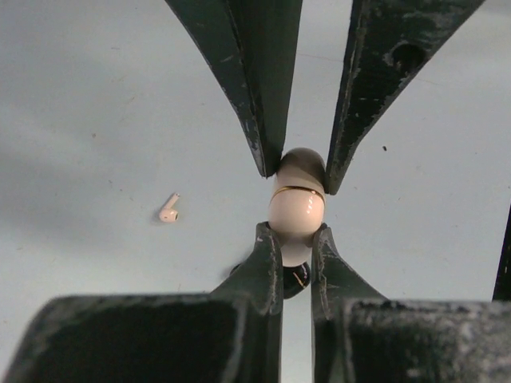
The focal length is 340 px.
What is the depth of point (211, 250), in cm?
35.9
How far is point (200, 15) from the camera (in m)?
0.080
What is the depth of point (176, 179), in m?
0.370
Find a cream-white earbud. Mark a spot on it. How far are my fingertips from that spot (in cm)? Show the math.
Where the fingertips would meet: pixel (301, 236), depth ≈ 14.9 cm
Cream-white earbud: pixel (299, 199), depth ≈ 13.2 cm
Forward = object depth - fingertip depth = 13.2 - 14.9 = -1.7 cm
Right of the fingertips ≈ -0.1 cm
Down from the fingertips ≈ -1.6 cm
Straight-line distance = sqrt(forward^2 + right^2 + down^2) = sqrt((-1.7)^2 + (-0.1)^2 + (-1.6)^2) = 2.3 cm
